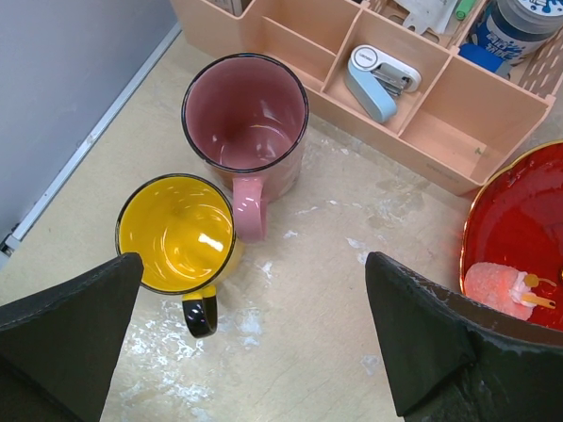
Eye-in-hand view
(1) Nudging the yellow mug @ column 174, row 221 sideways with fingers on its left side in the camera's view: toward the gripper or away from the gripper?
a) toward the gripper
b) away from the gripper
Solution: a
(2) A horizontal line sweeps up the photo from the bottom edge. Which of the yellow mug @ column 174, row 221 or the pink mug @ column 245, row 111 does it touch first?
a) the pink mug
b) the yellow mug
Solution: b
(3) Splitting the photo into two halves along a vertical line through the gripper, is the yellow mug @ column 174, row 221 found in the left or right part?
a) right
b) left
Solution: b
